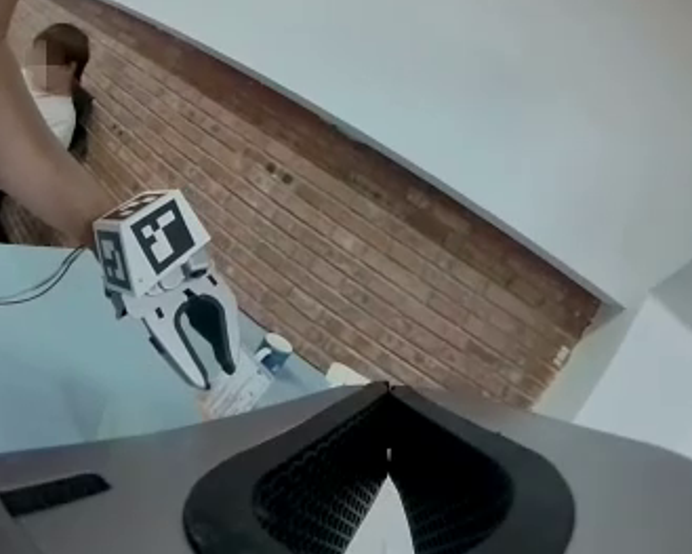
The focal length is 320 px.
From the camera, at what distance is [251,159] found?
1000 millimetres

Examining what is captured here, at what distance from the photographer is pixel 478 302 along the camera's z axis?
889 millimetres

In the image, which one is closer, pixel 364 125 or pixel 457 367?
pixel 364 125

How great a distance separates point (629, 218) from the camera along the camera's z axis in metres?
0.66

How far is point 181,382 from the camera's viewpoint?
585 mm

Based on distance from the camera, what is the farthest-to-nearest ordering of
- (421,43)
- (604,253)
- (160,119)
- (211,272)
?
(160,119), (421,43), (604,253), (211,272)

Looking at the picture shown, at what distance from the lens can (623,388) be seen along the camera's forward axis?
644mm

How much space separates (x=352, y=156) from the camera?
0.93 m

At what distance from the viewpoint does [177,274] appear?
298mm

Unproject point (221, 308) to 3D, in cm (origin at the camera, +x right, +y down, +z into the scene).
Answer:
(-13.7, 3.6, 34.9)

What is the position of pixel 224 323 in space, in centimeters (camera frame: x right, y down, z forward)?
(-13.5, 5.2, 35.0)

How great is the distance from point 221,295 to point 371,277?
2.060 feet

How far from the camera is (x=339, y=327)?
96.6cm

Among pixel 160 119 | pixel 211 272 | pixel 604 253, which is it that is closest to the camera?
pixel 211 272

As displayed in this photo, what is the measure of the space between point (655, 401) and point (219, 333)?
105.2 centimetres

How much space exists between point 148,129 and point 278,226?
0.71 m

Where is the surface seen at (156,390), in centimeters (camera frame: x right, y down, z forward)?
(-33.3, 20.4, 52.5)

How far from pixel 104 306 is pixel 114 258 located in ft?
1.57

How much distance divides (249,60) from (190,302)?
2.933ft

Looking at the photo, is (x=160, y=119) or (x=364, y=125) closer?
(x=364, y=125)

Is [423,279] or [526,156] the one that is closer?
[526,156]

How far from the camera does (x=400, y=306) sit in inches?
36.64

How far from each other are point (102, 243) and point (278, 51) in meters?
0.88
